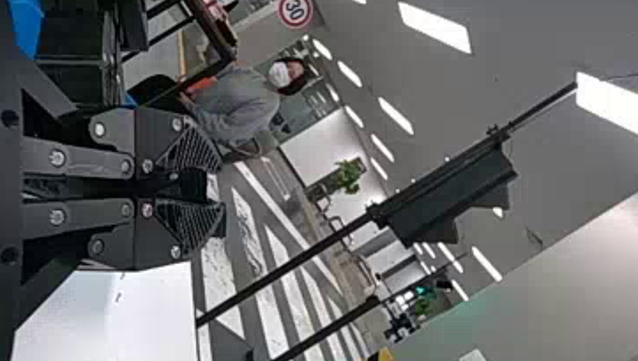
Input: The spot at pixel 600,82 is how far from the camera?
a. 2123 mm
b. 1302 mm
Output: a
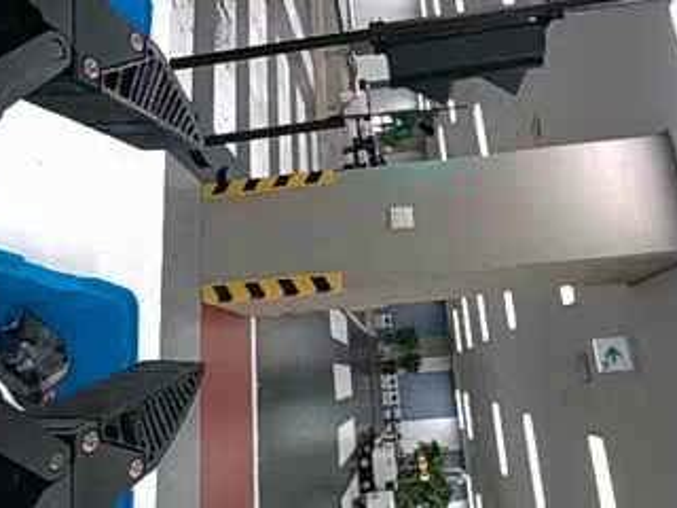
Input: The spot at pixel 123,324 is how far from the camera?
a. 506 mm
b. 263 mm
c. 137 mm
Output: a
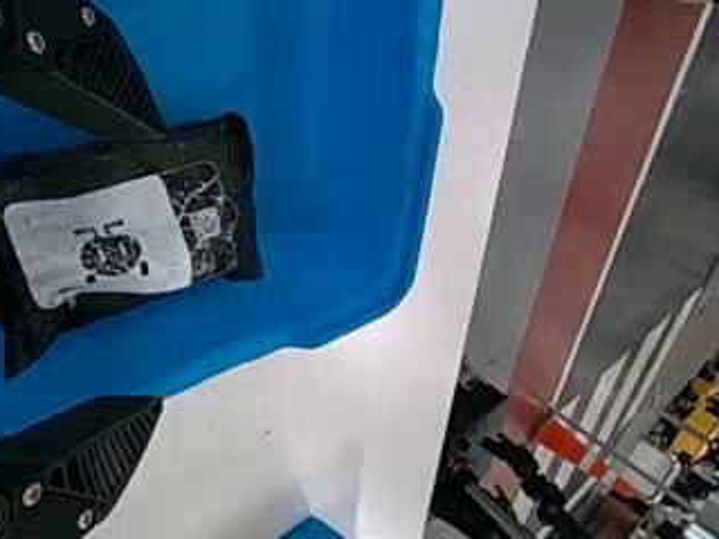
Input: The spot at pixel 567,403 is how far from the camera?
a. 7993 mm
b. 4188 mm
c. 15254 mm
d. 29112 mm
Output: b
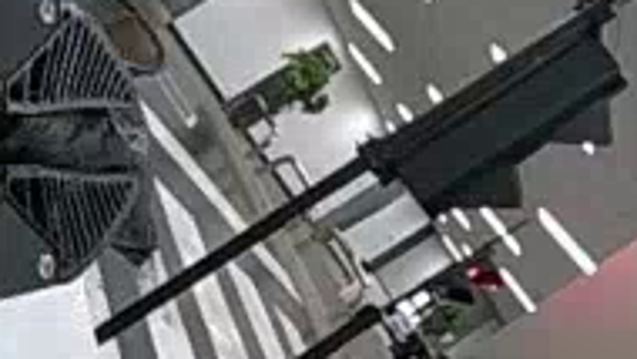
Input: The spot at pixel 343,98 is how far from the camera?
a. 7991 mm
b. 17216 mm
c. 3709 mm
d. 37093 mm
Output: a
